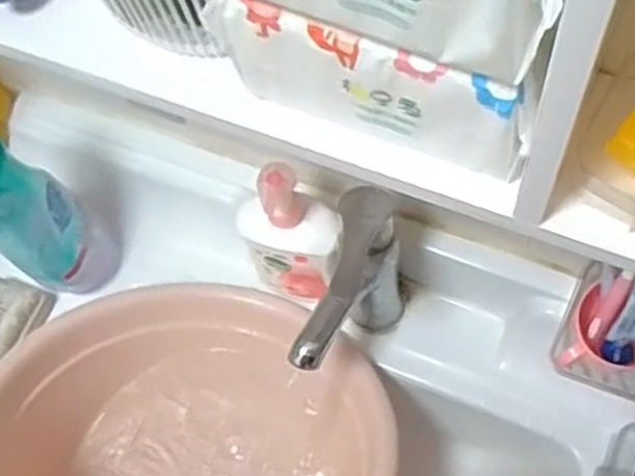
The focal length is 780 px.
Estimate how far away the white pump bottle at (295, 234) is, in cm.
69.4
